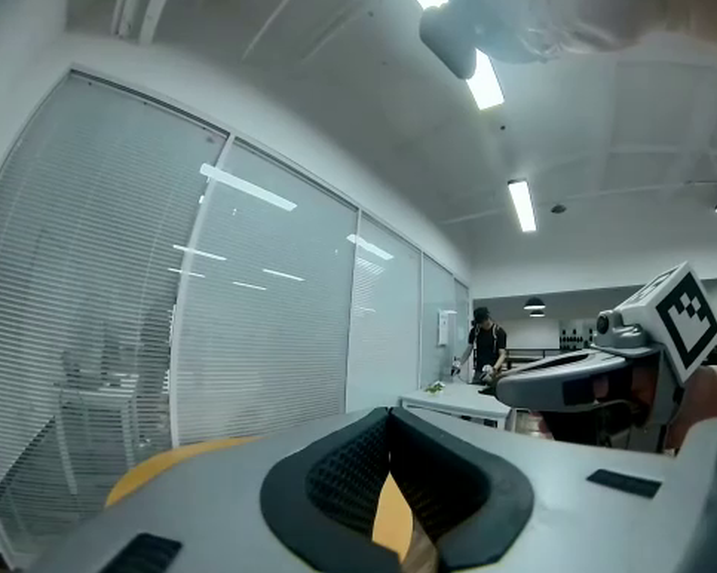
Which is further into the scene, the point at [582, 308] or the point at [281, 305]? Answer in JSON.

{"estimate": "point at [582, 308]"}

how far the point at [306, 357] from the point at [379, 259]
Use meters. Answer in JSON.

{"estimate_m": 1.15}

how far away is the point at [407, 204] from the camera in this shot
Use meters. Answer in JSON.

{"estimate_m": 2.66}

